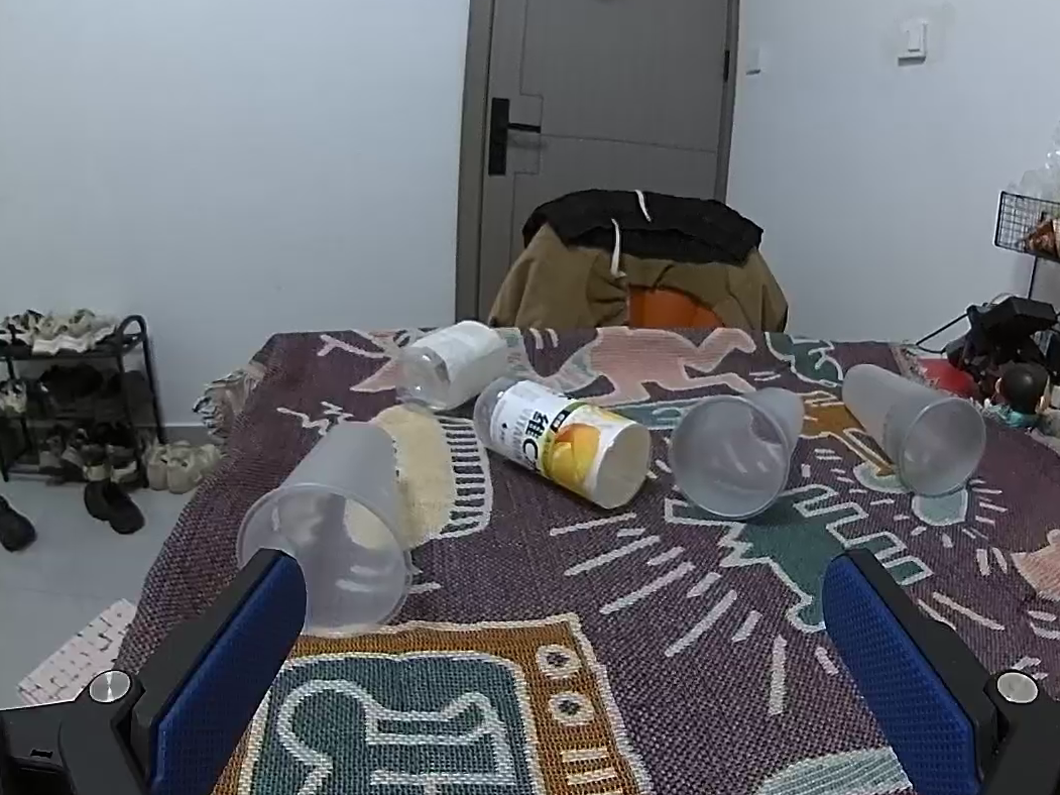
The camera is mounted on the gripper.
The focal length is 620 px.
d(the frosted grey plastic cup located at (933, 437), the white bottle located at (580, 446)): 29.2 centimetres
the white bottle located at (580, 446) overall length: 13.8 centimetres
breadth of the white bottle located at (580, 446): 6.0 centimetres
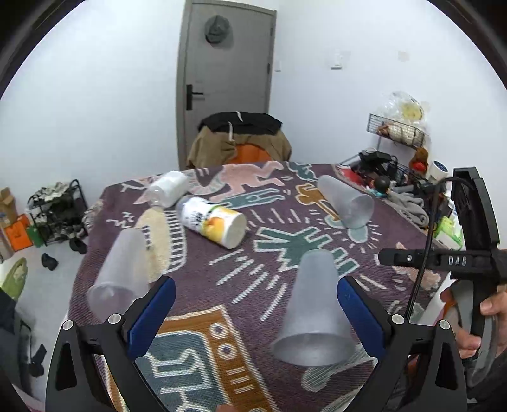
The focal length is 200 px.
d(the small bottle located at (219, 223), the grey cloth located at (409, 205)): 57.0 centimetres
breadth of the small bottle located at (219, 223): 5.9 centimetres
